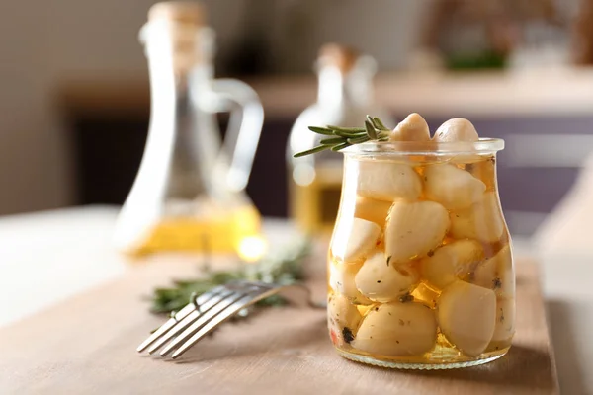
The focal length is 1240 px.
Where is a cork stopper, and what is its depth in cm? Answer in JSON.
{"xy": [338, 56], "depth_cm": 78.5}
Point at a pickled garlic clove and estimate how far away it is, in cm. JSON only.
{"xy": [397, 330], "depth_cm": 44.7}
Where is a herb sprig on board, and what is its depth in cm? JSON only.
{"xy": [249, 272], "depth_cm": 64.1}
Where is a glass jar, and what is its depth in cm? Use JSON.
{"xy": [421, 258], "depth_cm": 44.7}
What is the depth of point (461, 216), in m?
0.453
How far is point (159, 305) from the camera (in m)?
0.555
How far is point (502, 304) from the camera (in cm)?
46.0
